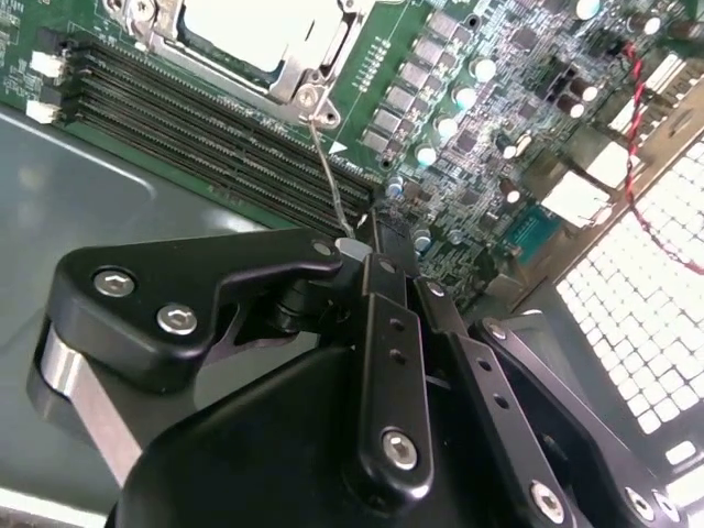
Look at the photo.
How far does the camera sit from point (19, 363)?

about 10.4 inches

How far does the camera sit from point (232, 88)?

about 7.2 inches

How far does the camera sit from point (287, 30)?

about 6.5 inches

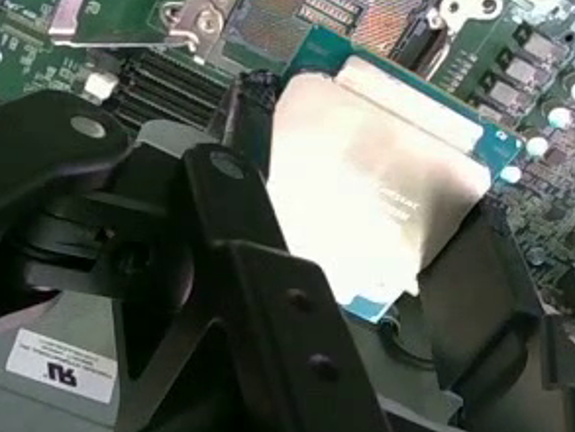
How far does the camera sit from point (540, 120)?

about 11.4 inches

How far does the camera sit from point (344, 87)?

about 5.5 inches

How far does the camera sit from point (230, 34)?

about 10.7 inches

